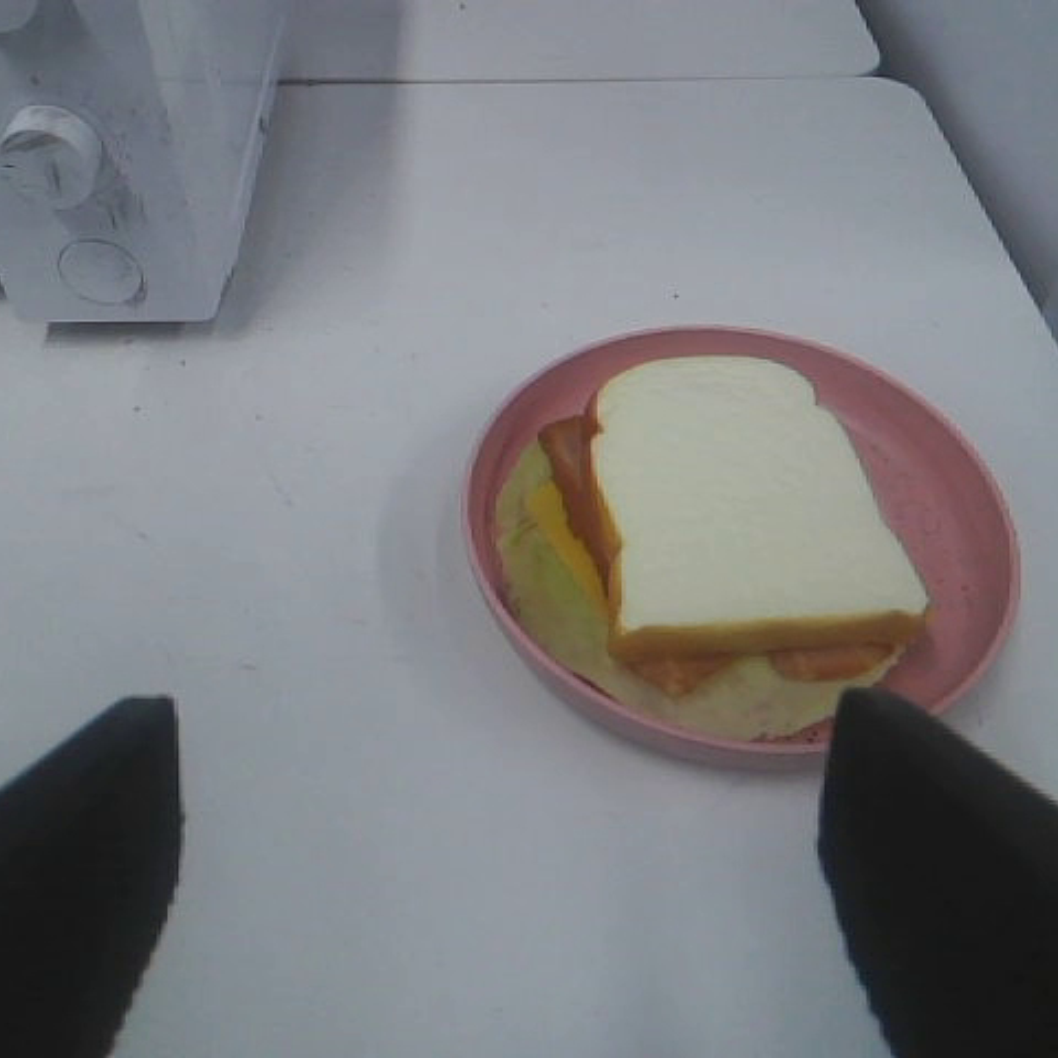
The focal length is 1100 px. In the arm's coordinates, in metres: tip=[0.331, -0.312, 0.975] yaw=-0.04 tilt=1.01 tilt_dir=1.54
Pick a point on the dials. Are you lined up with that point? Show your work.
Dials: pixel (54, 155)
Where the gripper would land if lowered vertically: below the image
Offset right in the image ≈ -0.169 m
Offset up in the image ≈ 0.317 m
Image right, in the arm's axes = (cos(yaw), sin(yaw)) = (cos(-0.04), sin(-0.04)) = (0.999, -0.040)
Image up, in the arm's axes = (-sin(yaw), cos(yaw)) = (0.040, 0.999)
Move = offset right * image right + offset up * image up = -0.169 * (0.999, -0.040) + 0.317 * (0.040, 0.999) = (-0.156, 0.323) m
Goal = tip + move = (0.331, -0.312) + (-0.156, 0.323) = (0.175, 0.011) m
Distance to move = sqrt((-0.156)^2 + 0.323^2) = 0.359 m
Lined up (within 0.02 m)? 0.359 >= 0.02, so no
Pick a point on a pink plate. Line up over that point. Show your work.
Pink plate: pixel (955, 497)
Where the gripper would land if lowered vertically: below the image
Offset right in the image ≈ 0.189 m
Offset up in the image ≈ 0.218 m
Image right, in the arm's axes = (cos(yaw), sin(yaw)) = (cos(-0.04), sin(-0.04)) = (0.999, -0.040)
Image up, in the arm's axes = (-sin(yaw), cos(yaw)) = (0.040, 0.999)
Move = offset right * image right + offset up * image up = 0.189 * (0.999, -0.040) + 0.218 * (0.040, 0.999) = (0.198, 0.210) m
Goal = tip + move = (0.331, -0.312) + (0.198, 0.210) = (0.529, -0.102) m
Distance to move = sqrt(0.198^2 + 0.210^2) = 0.289 m
Lined up before moving (within 0.02 m)? 0.289 >= 0.02, so no
